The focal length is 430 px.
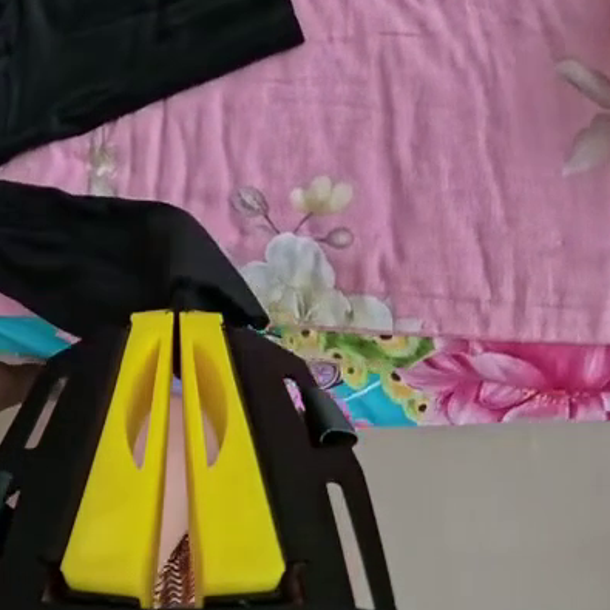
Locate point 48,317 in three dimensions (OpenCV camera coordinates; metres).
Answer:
(-0.301, 0.014, 0.446)

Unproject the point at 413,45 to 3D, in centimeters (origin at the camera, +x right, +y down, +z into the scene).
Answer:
(11.1, -23.0, 35.6)

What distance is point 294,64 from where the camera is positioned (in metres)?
0.379

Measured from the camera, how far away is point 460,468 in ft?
3.173

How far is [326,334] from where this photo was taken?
39.3 cm

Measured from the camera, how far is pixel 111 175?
429 millimetres

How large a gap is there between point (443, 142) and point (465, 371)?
19.3 centimetres

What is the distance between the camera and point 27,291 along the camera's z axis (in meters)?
0.444

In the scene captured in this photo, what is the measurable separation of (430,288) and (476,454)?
76.8 cm

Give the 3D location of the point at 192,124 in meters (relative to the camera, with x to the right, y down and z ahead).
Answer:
(-0.106, -0.184, 0.404)

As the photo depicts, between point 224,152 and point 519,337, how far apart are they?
309 mm

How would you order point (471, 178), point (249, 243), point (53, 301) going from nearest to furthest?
point (471, 178) < point (249, 243) < point (53, 301)

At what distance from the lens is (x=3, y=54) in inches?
18.59

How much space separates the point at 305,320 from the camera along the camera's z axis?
39.0cm

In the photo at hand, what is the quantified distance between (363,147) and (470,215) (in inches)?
4.14

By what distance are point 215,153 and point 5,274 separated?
31.1 cm

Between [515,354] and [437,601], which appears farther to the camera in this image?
[437,601]

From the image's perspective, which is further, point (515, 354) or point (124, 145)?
point (124, 145)

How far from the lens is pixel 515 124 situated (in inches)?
13.24

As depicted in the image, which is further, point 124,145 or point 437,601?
point 437,601

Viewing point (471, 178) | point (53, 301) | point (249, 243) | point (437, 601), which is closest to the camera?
point (471, 178)

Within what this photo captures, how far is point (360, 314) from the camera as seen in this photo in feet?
1.236

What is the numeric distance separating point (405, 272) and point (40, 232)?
0.398 m
